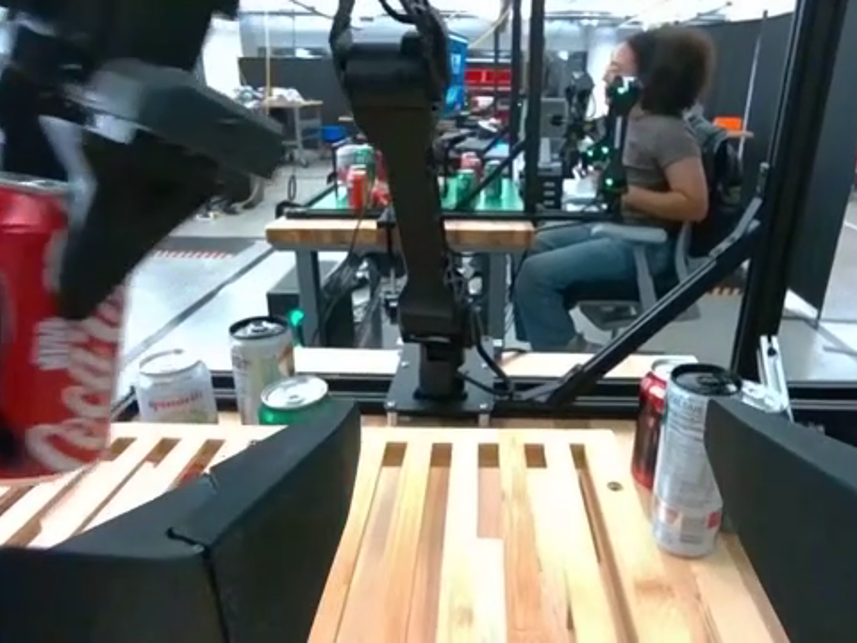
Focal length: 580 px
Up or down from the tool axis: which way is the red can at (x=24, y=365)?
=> In the gripper frame, pointing straight at the red can at (x=24, y=365) requires the gripper to move down.
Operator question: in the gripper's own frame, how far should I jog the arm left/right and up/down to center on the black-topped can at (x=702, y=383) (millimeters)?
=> It's 163 mm right and 146 mm down in the gripper's frame.
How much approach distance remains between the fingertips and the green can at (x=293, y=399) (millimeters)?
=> Approx. 338 mm.
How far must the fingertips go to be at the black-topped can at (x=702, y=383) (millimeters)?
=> Something like 392 mm.
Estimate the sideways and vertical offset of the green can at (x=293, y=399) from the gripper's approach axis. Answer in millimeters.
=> To center the green can at (x=293, y=399) on the tool axis, the gripper moves 173 mm left and 168 mm down.
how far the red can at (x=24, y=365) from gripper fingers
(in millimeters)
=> It's 219 mm.
